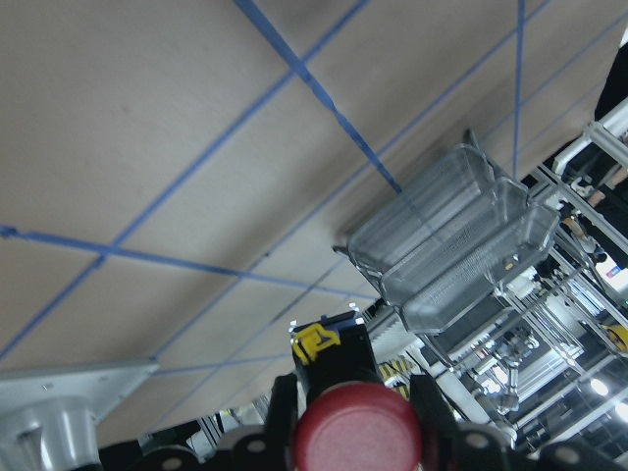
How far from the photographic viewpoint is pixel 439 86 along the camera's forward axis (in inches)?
21.79

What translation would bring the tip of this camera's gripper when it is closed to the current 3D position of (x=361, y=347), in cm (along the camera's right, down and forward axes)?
(0.4, -1.8, 0.4)

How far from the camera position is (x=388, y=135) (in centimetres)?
57.3

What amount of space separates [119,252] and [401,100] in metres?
0.347

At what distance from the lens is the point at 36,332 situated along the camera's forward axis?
45.4 centimetres

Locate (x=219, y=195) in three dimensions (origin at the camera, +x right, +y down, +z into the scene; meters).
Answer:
(-0.098, -0.042, 0.460)

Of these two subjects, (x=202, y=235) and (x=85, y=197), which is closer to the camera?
(x=85, y=197)

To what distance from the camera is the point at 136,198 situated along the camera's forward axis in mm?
391

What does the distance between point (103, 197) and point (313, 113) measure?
20.7 cm

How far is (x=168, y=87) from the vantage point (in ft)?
1.057

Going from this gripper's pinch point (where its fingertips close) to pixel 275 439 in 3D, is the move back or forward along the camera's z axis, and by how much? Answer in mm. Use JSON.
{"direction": "back", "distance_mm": 46}

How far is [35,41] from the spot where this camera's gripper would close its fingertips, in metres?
0.249

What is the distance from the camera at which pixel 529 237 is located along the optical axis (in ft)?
2.747

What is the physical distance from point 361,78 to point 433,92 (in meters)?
0.147

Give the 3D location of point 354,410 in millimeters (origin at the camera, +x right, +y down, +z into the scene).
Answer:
(11, 48, 127)

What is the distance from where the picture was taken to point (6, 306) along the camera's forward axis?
0.400 meters

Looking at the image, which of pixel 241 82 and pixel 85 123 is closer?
pixel 85 123

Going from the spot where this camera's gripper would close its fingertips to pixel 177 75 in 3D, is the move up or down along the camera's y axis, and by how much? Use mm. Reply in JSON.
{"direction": "up", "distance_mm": 171}

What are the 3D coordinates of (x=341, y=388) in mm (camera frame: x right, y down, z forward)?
(7, 44, 132)

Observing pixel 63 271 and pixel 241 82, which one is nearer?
pixel 241 82

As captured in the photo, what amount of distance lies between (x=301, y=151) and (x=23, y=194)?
0.852 ft

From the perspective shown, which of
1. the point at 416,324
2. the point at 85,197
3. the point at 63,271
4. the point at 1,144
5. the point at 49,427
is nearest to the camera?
the point at 1,144

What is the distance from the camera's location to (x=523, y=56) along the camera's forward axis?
62.3 centimetres

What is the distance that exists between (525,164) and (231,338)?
31.38 inches

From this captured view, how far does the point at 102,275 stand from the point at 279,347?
0.647m

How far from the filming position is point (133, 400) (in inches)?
29.89

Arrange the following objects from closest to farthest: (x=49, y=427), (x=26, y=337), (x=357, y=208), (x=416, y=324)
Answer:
(x=26, y=337) < (x=49, y=427) < (x=357, y=208) < (x=416, y=324)
